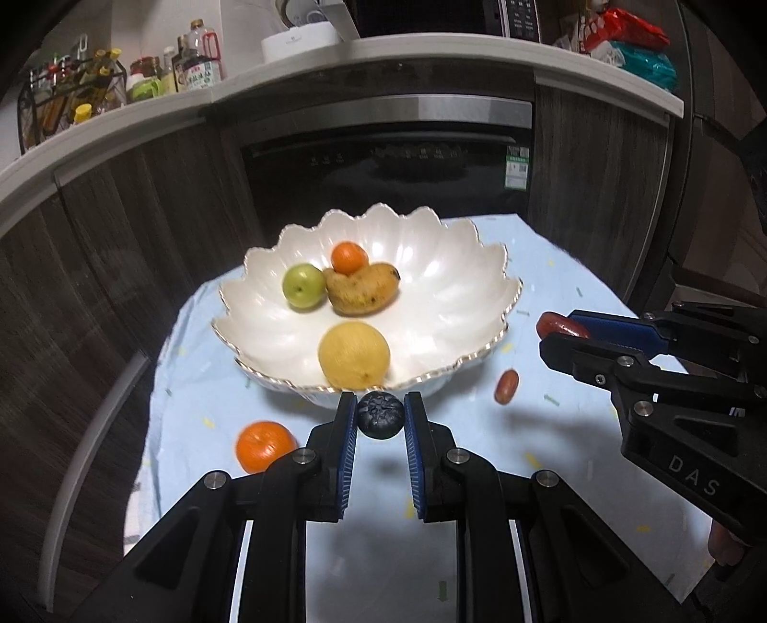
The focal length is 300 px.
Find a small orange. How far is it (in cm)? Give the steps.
Position in the image: (349, 257)
Opposite edges: (331, 266), (363, 248)
Apparent span = √((363 − 331)² + (266 − 248)²) = 37 px
Actual span ≈ 4.2 cm
Depth = focal length × actual span ÷ apparent span = 300 × 4.2 ÷ 37 = 34.1 cm
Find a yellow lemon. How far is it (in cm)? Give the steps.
Position in the image: (353, 354)
Opposite edges: (317, 355), (390, 355)
Apparent span = 390 − 317 = 73 px
Actual span ≈ 5.4 cm
Depth = focal length × actual span ÷ apparent span = 300 × 5.4 ÷ 73 = 22.2 cm
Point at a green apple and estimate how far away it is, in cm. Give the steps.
Position in the image: (303, 284)
Opposite edges: (299, 264), (308, 310)
Apparent span = √((308 − 299)² + (310 − 264)²) = 47 px
Actual span ≈ 5.1 cm
Depth = focal length × actual span ÷ apparent span = 300 × 5.1 ÷ 47 = 32.6 cm
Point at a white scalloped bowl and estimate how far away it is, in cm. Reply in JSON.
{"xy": [459, 268], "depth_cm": 31.9}
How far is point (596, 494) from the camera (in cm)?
14.6
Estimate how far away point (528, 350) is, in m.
0.257
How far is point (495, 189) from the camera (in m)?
0.482
